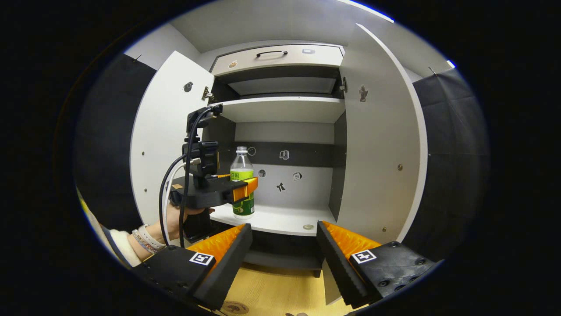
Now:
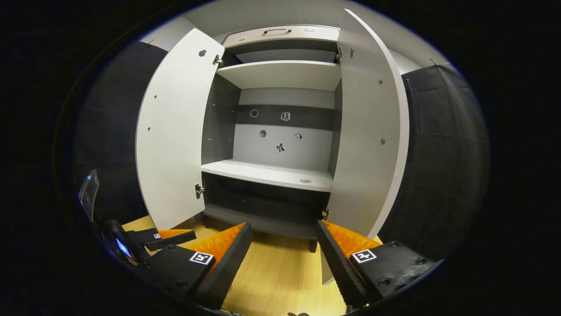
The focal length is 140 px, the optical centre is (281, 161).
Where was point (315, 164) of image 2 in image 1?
[316, 203]
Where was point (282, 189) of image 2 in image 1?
hidden
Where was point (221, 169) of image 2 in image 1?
[222, 214]
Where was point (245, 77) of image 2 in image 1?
[239, 112]
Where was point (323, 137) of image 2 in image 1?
[323, 174]
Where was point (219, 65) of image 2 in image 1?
[209, 99]
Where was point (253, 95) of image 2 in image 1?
[249, 130]
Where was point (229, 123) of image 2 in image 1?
[226, 162]
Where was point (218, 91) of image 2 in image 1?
[212, 130]
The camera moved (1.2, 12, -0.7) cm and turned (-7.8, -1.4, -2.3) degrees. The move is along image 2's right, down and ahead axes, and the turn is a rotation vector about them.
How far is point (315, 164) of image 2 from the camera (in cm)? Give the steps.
In image 1: (316, 203)
Lens distortion: too large to triangulate
Depth by eye ≈ 64.3 cm
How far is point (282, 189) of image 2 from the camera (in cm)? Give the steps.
In image 1: hidden, so can't triangulate
Depth by eye ≈ 71.3 cm
